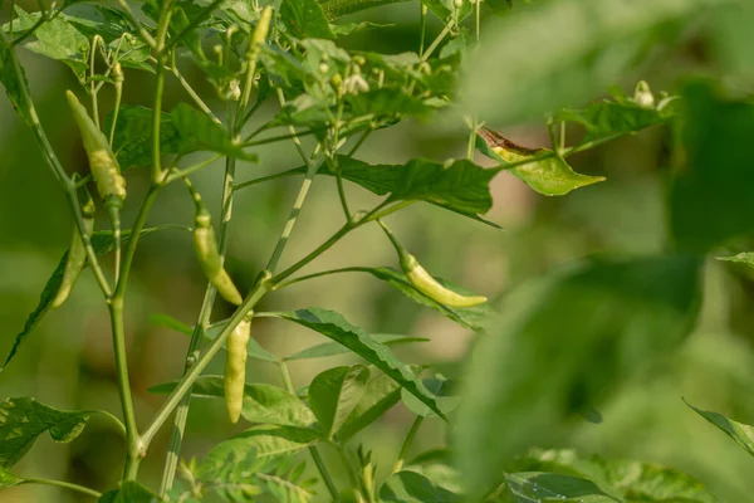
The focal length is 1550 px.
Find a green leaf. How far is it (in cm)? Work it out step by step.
Position in the image: (583, 346)
Edges: (455, 444), (696, 258)
Span in pixels = sqrt((696 - 455)^2 + (444 - 258)^2) = 304 px
Actual span ≈ 8.1 cm
Distance = focal length * actual span / span in pixels = 1550 * 8.1 / 304 = 41.3 cm
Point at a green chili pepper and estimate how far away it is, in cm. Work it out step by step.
Position in the image: (211, 250)
Edges: (185, 179), (231, 303)
Span in pixels = sqrt((231 - 185)^2 + (303 - 179)^2) = 132 px
Actual span ≈ 4.8 cm
Distance = focal length * actual span / span in pixels = 1550 * 4.8 / 132 = 56.4 cm
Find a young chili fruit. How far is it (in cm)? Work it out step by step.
Position in the image: (76, 253)
Edges: (59, 306), (91, 196)
Span in pixels = sqrt((91 - 59)^2 + (306 - 196)^2) = 115 px
Actual span ≈ 4.3 cm
Distance = focal length * actual span / span in pixels = 1550 * 4.3 / 115 = 58.0 cm
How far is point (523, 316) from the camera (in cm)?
41.7
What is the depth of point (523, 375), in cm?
41.0
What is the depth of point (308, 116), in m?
0.520
